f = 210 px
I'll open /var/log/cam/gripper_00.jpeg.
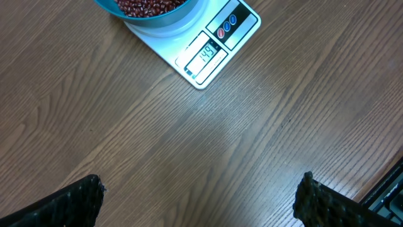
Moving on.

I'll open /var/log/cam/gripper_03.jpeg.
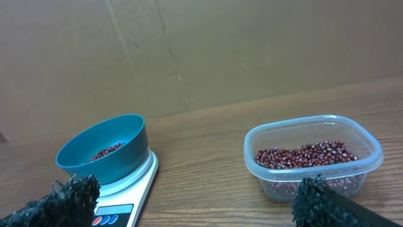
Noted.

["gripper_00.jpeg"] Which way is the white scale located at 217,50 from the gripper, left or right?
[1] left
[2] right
2
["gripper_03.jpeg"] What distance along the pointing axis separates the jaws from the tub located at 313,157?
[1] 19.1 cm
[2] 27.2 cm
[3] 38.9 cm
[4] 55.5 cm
1
